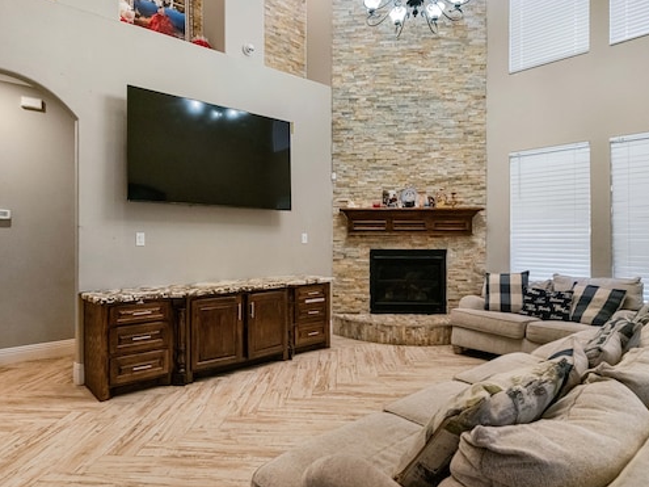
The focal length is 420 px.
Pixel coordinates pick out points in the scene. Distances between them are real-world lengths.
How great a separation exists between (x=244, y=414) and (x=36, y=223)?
9.98ft

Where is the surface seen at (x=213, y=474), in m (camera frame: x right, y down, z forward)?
(-0.60, 1.23, 2.27)

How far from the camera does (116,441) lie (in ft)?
8.53

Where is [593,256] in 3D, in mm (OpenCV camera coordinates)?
(2977, 142, 4791)

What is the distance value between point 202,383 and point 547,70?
5161mm

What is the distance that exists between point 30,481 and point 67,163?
332cm

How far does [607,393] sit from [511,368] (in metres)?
1.28

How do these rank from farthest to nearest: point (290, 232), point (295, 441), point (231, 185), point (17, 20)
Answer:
point (290, 232)
point (231, 185)
point (17, 20)
point (295, 441)

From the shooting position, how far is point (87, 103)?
352cm

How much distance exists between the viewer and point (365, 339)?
5.21m

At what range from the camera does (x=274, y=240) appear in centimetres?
498

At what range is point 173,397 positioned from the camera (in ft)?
10.9

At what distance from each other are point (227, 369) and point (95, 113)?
2.58 metres

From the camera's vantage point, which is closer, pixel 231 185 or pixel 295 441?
pixel 295 441

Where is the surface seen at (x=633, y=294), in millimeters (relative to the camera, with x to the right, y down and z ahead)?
(2919, 481, 4099)

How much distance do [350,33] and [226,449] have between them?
5.31 m

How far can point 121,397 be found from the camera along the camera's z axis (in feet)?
10.8

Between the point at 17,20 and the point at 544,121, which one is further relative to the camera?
the point at 544,121

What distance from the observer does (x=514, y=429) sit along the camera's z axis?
1042mm

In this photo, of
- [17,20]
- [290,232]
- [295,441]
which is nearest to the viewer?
[295,441]

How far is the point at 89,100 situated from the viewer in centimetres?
353

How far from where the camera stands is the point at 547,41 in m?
5.10

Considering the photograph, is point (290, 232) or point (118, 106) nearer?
point (118, 106)
